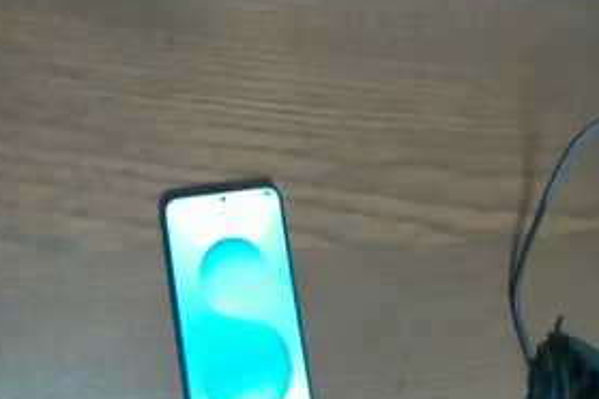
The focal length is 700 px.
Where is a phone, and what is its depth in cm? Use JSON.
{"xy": [232, 290], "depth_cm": 40.2}
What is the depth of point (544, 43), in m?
0.555
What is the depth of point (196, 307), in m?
0.393
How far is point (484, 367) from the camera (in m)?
0.466
